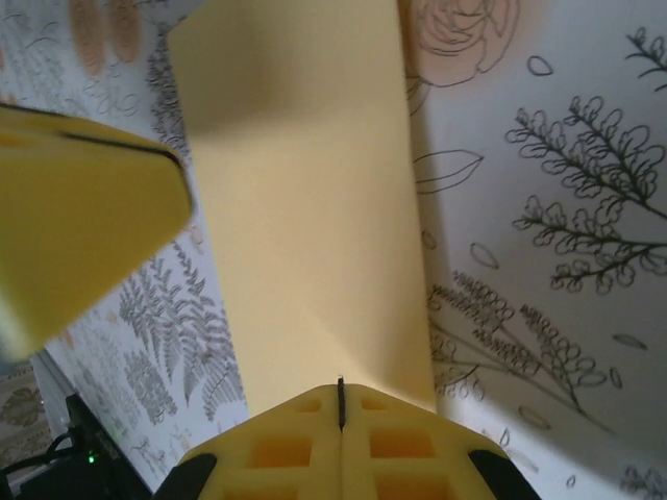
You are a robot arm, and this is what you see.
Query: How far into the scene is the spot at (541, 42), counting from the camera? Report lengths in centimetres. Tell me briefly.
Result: Seen from the camera, the spot at (541, 42) lies at a depth of 6.9 cm.
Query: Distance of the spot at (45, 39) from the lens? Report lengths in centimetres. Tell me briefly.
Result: The camera is separated from the spot at (45, 39) by 22.7 cm.
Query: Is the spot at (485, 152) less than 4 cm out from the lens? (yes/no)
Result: no
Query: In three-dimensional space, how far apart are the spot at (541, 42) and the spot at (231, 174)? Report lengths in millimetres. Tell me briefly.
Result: Taking depth into account, the spot at (541, 42) and the spot at (231, 174) are 98 mm apart.
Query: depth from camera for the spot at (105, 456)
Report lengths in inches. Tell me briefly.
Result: From the lens, the spot at (105, 456) is about 14.3 in away.
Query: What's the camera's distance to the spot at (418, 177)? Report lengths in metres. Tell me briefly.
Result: Along the camera's viewing axis, the spot at (418, 177) is 0.092 m out.
